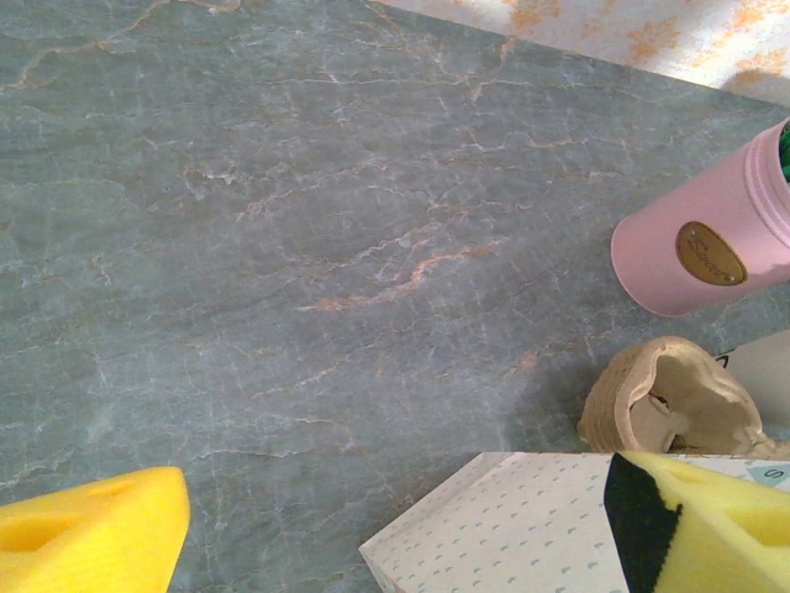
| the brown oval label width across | 36 millimeters |
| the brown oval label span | 56 millimeters |
